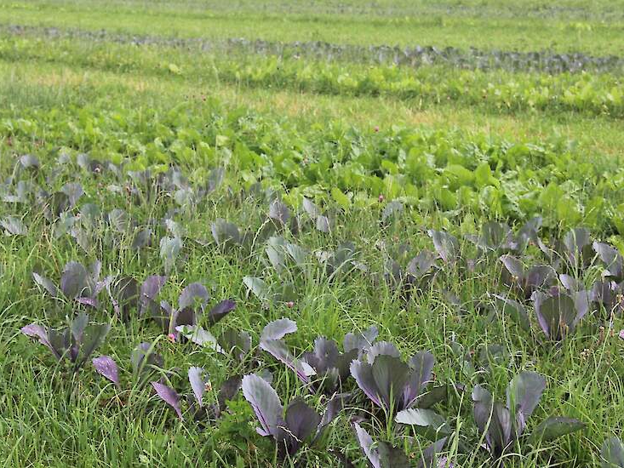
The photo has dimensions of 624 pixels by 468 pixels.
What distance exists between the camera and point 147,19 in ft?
79.4

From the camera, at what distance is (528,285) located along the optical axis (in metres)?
3.04

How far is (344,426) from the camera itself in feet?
7.43

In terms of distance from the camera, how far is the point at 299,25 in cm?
2277

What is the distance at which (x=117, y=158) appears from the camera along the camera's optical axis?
5557 millimetres

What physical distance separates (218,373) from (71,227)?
5.13 feet

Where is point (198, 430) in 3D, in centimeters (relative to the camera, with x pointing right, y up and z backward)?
(-36, -62, -226)

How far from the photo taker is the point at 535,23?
21455mm

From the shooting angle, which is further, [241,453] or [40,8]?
[40,8]

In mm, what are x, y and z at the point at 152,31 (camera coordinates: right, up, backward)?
(-4540, 5797, -20387)

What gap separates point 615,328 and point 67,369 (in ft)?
6.75

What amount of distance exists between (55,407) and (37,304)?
29.0 inches

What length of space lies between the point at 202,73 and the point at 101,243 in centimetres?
895

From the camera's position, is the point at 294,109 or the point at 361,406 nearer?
the point at 361,406

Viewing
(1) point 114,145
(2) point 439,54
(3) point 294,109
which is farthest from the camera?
(2) point 439,54

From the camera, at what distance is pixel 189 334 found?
269 cm

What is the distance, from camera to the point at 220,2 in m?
32.2

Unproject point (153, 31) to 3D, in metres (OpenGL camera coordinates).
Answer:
(-4.45, 5.69, -20.09)

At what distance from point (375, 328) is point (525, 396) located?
0.61m

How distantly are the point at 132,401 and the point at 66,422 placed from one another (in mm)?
217

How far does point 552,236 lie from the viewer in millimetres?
4222

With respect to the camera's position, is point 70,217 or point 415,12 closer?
point 70,217

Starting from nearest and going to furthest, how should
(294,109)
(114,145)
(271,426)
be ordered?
(271,426) < (114,145) < (294,109)
